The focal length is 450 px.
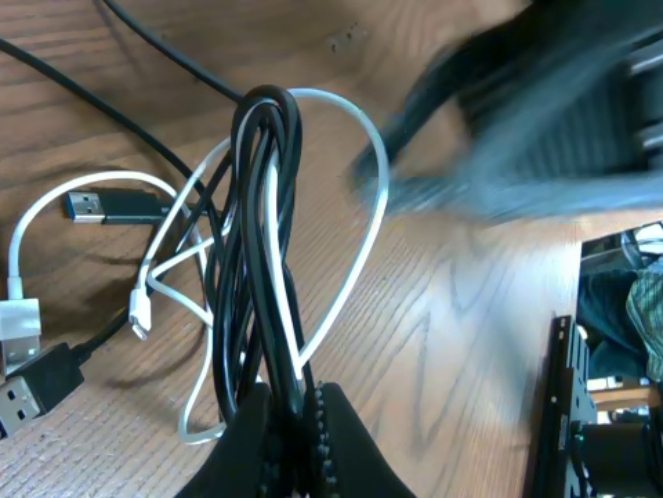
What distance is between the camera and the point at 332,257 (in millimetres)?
303

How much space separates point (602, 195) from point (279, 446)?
4.44 inches

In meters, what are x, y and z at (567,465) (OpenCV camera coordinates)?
(0.216, 0.199, 0.427)

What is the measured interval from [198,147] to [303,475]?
201mm

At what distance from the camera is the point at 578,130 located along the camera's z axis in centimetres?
13.2

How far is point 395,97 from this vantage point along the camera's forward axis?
1.499 ft

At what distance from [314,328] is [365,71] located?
26.7 centimetres

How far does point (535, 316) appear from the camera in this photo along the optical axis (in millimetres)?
580

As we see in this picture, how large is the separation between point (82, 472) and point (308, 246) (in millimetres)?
174

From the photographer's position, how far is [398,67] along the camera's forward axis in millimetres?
488

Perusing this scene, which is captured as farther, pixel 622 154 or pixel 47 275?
pixel 47 275

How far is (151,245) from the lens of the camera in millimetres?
202

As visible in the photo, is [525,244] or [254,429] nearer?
[254,429]

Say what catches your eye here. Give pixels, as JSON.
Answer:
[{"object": "black cable", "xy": [253, 249]}, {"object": "white cable", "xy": [380, 194]}]

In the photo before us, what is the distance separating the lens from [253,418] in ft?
0.244

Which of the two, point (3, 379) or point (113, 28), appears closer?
point (3, 379)

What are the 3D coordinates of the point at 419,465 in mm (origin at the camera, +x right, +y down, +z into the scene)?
(59, 147, 309)

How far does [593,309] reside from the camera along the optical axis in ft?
5.848
